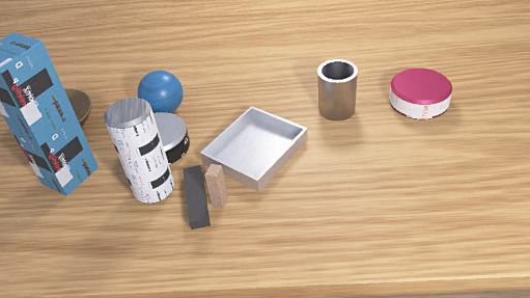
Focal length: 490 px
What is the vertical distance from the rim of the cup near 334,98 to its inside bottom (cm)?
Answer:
6.6 cm.
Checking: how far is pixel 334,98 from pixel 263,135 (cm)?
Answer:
11.1 cm.
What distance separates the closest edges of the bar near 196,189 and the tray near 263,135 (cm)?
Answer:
1.3 cm.
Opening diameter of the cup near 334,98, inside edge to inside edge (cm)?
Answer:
4.6 cm.
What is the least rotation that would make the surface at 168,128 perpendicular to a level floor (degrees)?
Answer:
90°.
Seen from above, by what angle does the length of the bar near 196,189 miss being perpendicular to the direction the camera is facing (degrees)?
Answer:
78°.
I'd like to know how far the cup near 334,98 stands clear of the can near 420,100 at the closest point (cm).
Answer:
5.0 cm.
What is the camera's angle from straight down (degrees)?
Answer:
47°.
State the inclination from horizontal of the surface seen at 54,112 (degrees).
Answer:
90°.
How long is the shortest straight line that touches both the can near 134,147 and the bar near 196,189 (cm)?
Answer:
1.4 cm.
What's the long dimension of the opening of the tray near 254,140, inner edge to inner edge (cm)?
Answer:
10.7 cm.
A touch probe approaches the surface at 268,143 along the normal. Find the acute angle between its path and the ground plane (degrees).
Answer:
90°.
